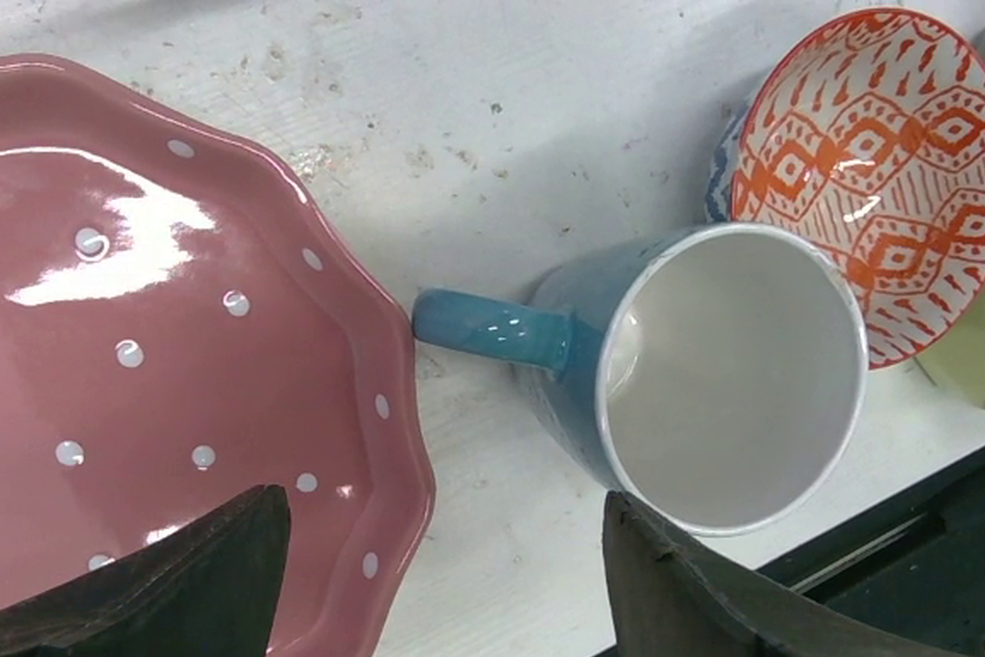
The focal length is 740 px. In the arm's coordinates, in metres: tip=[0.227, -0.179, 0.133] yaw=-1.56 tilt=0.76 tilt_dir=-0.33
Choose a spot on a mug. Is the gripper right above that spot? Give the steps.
Mug: at (687, 340)
Going straight down, the gripper lands at: (387, 443)
Gap right in the image ≈ 0.114 m
Gap up in the image ≈ 0.025 m
Image right, in the arm's axes = (cos(yaw), sin(yaw)) = (cos(-1.56), sin(-1.56)) = (0.011, -1.000)
Image up, in the arm's axes = (-sin(yaw), cos(yaw)) = (1.000, 0.011)
Move = gap right × image right + gap up × image up = 0.114 × (0.011, -1.000) + 0.025 × (1.000, 0.011) = (0.026, -0.114) m
Goal = tip + move = (0.227, -0.179) + (0.026, -0.114) = (0.253, -0.293) m
Length of the move = √(0.026² + (-0.114)²) = 0.117 m
Lined up (within 0.02 m)? 0.117 ≥ 0.02, so no
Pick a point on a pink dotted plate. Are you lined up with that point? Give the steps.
Pink dotted plate: at (77, 331)
Going straight down, the gripper lands at: (387, 443)
Gap right in the image ≈ -0.079 m
Gap up in the image ≈ 0.032 m
Image right, in the arm's axes = (cos(yaw), sin(yaw)) = (cos(-1.56), sin(-1.56)) = (0.011, -1.000)
Image up, in the arm's axes = (-sin(yaw), cos(yaw)) = (1.000, 0.011)
Move = gap right × image right + gap up × image up = -0.079 × (0.011, -1.000) + 0.032 × (1.000, 0.011) = (0.031, 0.079) m
Goal = tip + move = (0.227, -0.179) + (0.031, 0.079) = (0.258, -0.100) m
Length of the move = √(0.031² + 0.079²) = 0.085 m
Lined up (within 0.02 m)? 0.085 ≥ 0.02, so no
